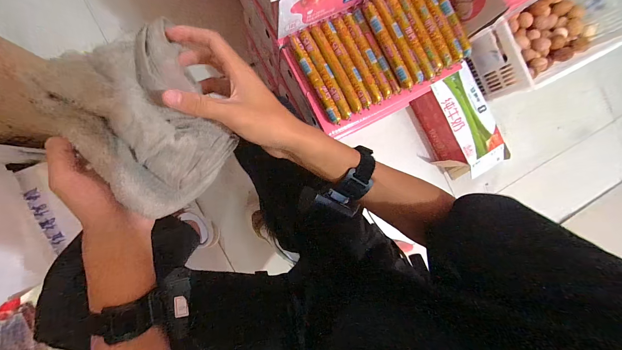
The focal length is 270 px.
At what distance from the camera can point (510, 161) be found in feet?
4.252

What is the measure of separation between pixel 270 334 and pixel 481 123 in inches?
34.42

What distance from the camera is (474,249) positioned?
350mm

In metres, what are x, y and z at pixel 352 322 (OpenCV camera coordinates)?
(0.071, 0.250, 0.450)

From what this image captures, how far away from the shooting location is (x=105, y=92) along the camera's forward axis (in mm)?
230

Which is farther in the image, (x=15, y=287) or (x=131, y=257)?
(x=15, y=287)

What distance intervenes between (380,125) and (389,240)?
61.9 centimetres

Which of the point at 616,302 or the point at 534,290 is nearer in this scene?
the point at 616,302

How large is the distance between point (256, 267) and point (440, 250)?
0.617 m

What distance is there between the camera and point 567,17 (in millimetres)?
939

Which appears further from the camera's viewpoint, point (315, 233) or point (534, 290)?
point (315, 233)

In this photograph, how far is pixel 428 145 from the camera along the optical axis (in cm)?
98.2

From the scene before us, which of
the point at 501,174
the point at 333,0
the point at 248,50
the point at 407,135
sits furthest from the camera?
the point at 501,174

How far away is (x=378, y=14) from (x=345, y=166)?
1.256 feet

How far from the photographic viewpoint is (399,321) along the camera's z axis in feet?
1.376

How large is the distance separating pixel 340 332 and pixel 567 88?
1233 millimetres

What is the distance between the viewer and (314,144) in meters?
0.285

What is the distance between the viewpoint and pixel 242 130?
0.251 meters

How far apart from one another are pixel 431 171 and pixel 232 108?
0.880 metres

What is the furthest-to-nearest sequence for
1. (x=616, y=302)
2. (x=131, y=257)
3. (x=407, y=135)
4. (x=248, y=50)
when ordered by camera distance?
1. (x=407, y=135)
2. (x=248, y=50)
3. (x=131, y=257)
4. (x=616, y=302)

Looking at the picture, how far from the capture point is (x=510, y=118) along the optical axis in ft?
3.669

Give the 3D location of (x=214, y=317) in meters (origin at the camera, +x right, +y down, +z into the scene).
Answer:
(-0.165, 0.243, 0.452)

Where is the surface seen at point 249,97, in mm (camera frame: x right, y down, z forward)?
(-60, -76, 258)
